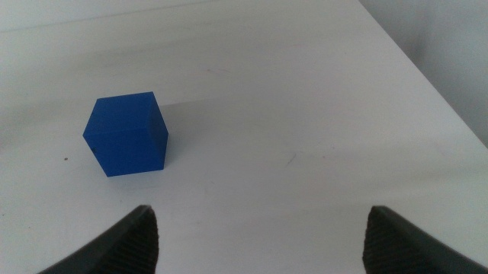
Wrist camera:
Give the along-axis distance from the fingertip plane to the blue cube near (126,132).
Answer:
6.3 inches
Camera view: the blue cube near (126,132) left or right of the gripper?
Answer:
left
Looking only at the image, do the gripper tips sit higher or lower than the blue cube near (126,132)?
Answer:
lower
